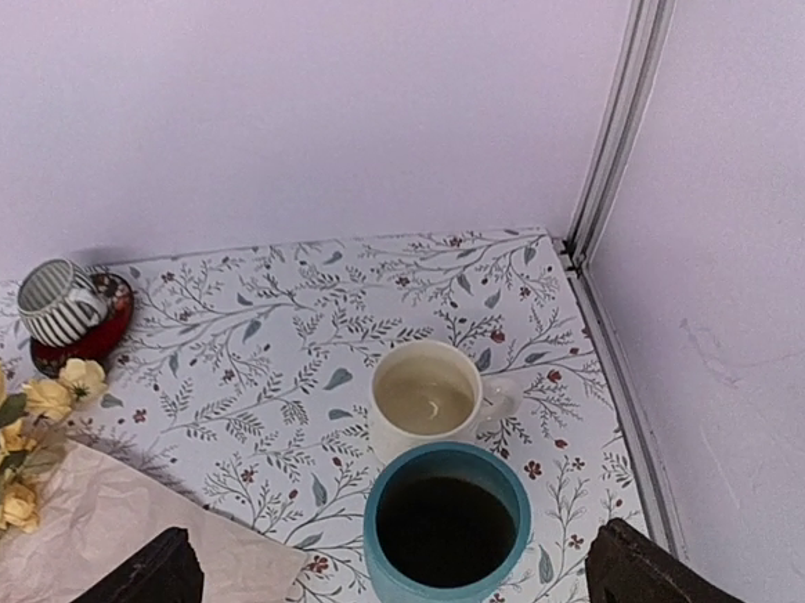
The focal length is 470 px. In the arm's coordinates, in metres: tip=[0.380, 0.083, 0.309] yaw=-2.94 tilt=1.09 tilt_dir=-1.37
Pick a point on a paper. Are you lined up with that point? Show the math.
Paper: pixel (104, 508)
Going straight down, the gripper lands at: (398, 587)
Gap right in the image ≈ -0.278 m
Gap up in the image ≈ 0.066 m
Image right, in the arm's axes = (cos(yaw), sin(yaw)) = (cos(-2.94), sin(-2.94)) = (-0.980, -0.200)
Image up, in the arm's axes = (-sin(yaw), cos(yaw)) = (0.200, -0.980)
Move = gap right × image right + gap up × image up = -0.278 × (-0.980, -0.200) + 0.066 × (0.200, -0.980) = (0.286, -0.009) m
Target = tip + move = (0.380, 0.083) + (0.286, -0.009) = (0.666, 0.074) m
Length of the move = √(0.286² + (-0.009)²) = 0.286 m
Lined up (within 0.02 m)? 0.286 ≥ 0.02, so no
